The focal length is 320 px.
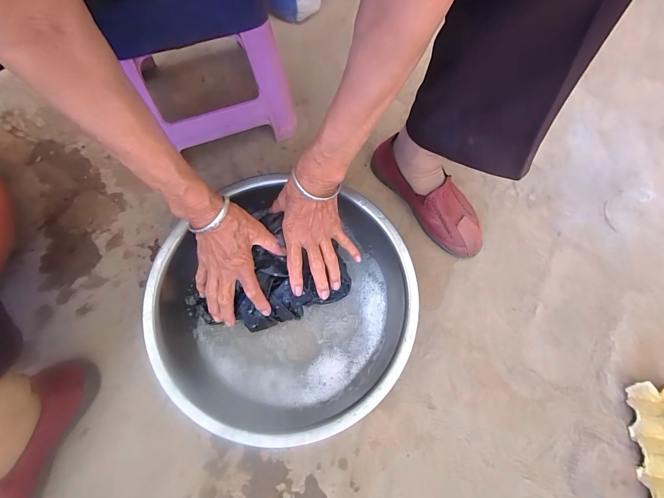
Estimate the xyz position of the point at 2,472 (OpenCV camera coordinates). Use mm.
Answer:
(-379, 258, 364)

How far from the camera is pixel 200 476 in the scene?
0.435m

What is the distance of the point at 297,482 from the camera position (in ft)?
1.423

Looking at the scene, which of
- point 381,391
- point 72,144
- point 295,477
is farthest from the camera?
point 72,144

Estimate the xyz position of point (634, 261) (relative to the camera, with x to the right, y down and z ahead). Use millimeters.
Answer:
(540, 22, 565)

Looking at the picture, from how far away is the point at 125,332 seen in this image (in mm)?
487

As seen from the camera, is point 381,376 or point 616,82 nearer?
point 381,376

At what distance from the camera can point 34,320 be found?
49.3 cm

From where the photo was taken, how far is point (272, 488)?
1.413ft

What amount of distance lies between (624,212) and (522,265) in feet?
0.784

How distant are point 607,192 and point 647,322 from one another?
0.239m

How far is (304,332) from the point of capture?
0.482 metres

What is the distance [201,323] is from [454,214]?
17.08 inches

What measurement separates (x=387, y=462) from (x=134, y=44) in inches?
25.01

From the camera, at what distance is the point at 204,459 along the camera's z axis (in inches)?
17.39

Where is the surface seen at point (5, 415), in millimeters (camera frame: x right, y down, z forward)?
(-387, 198, 374)

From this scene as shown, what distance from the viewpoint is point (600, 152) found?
0.617 m

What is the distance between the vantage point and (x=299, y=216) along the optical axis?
403 millimetres

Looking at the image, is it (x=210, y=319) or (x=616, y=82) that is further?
(x=616, y=82)

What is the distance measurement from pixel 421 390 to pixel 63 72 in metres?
0.547

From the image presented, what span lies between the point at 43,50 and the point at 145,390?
1.396ft

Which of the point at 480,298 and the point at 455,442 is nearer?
the point at 455,442

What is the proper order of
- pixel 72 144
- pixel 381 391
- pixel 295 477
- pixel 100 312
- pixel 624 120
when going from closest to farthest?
pixel 381 391, pixel 295 477, pixel 100 312, pixel 72 144, pixel 624 120
